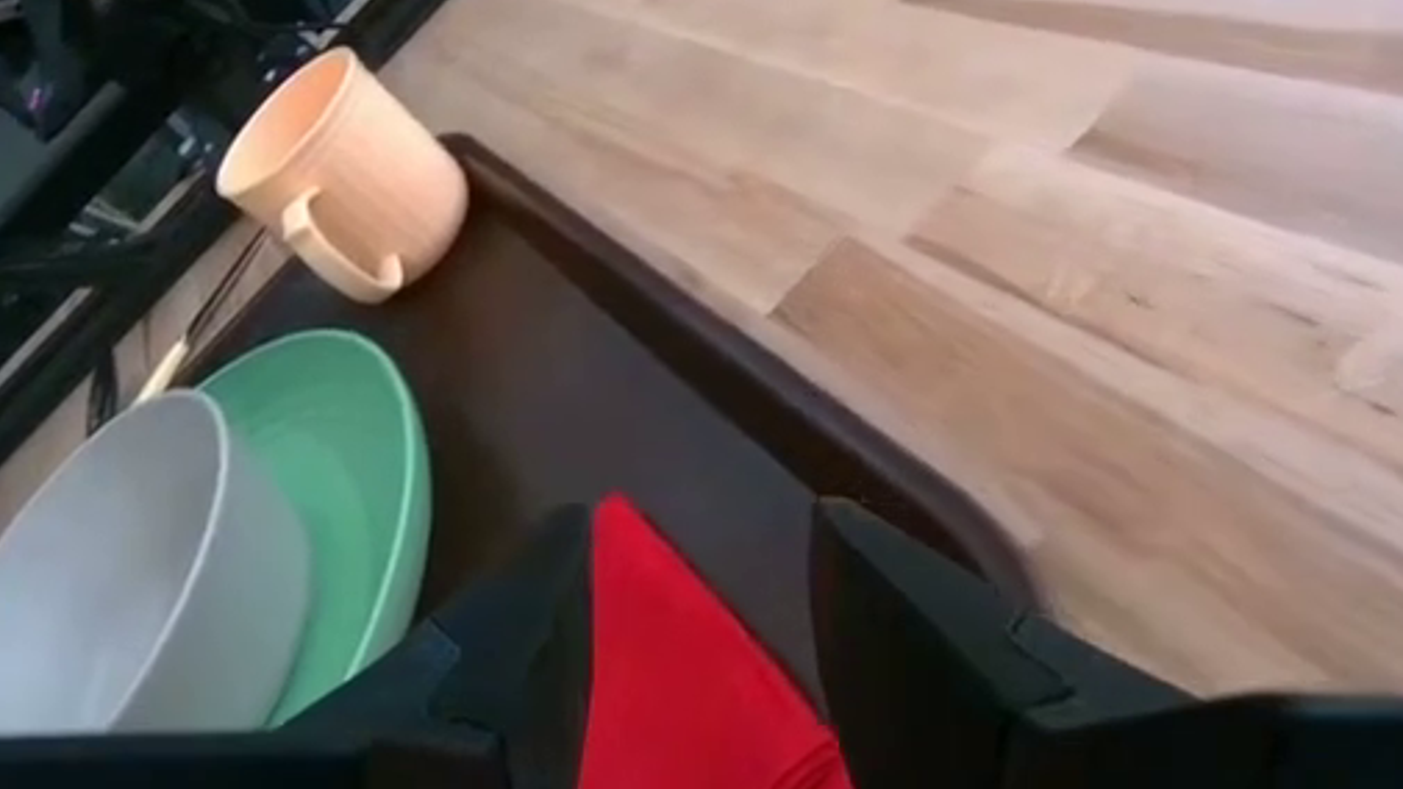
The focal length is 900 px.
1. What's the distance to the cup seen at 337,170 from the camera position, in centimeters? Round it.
About 39 centimeters.
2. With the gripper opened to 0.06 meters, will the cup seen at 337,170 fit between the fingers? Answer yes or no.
No.
